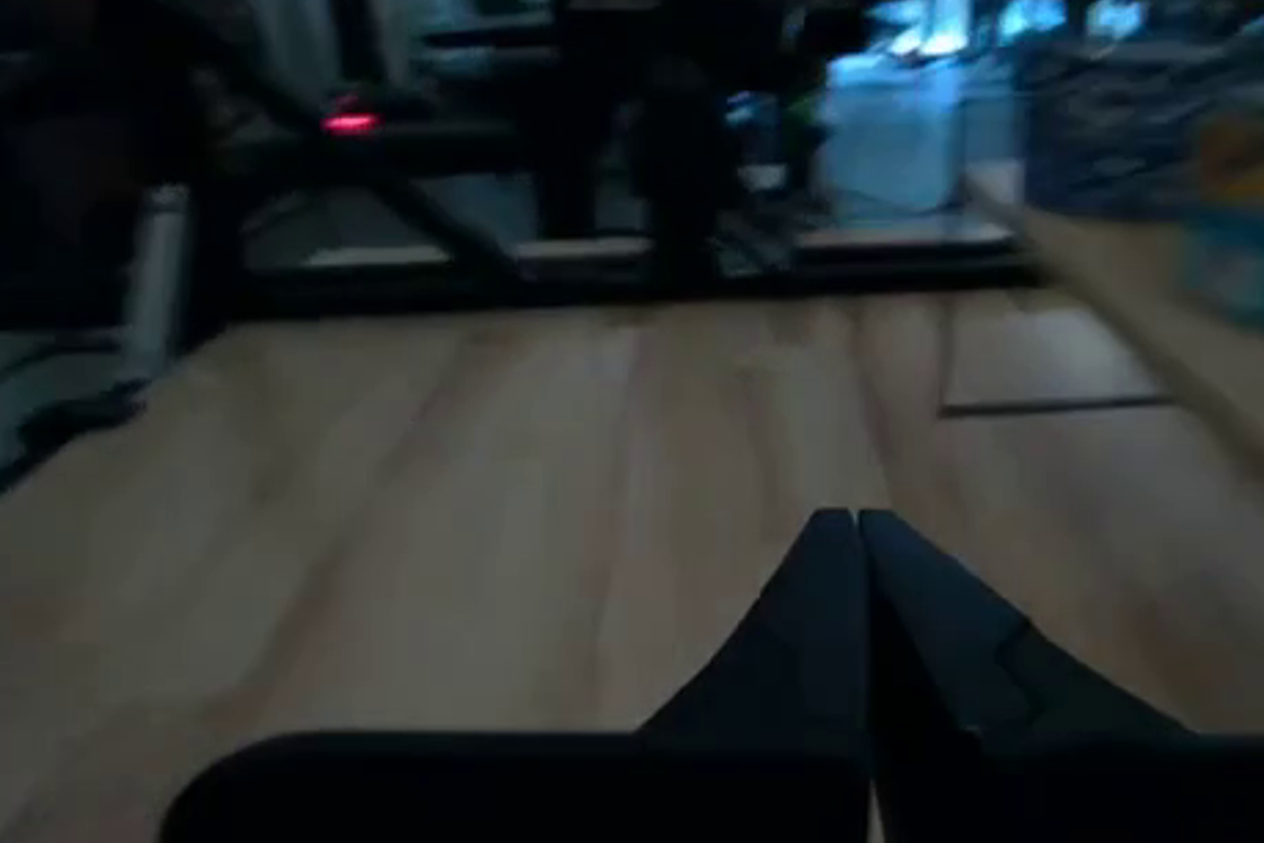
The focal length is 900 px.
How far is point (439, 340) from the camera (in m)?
0.665
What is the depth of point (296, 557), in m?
0.419
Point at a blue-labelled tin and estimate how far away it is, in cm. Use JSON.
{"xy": [1119, 97], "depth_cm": 36.0}
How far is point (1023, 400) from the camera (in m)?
0.553
